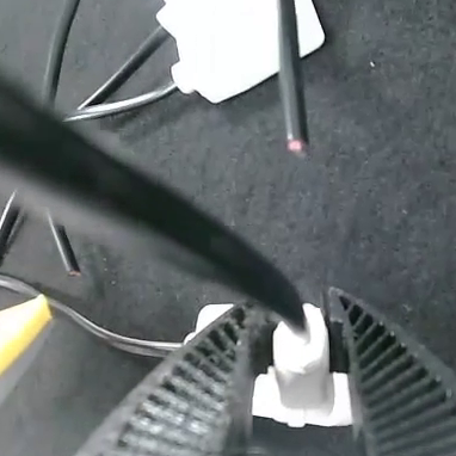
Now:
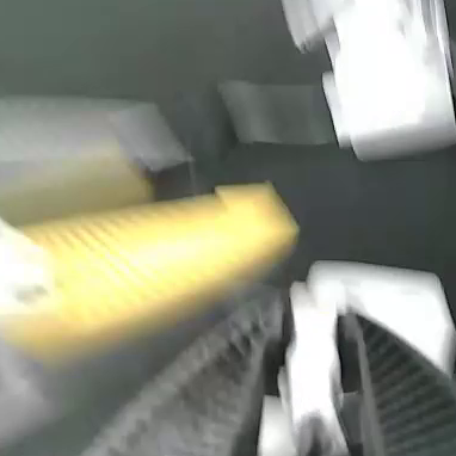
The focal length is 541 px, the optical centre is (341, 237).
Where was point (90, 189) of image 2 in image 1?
out of view
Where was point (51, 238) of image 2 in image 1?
out of view
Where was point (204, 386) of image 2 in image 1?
on the gripper
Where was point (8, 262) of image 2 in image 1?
out of view
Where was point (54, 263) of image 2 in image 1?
out of view
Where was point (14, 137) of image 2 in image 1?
out of view
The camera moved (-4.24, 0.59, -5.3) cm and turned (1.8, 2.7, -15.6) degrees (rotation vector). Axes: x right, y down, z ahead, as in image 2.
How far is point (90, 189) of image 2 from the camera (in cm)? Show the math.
Match in image 1: out of view, so can't triangulate
Depth ≈ 15.7 cm
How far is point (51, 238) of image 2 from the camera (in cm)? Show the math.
Match in image 1: out of view, so can't triangulate
Depth ≈ 10.9 cm
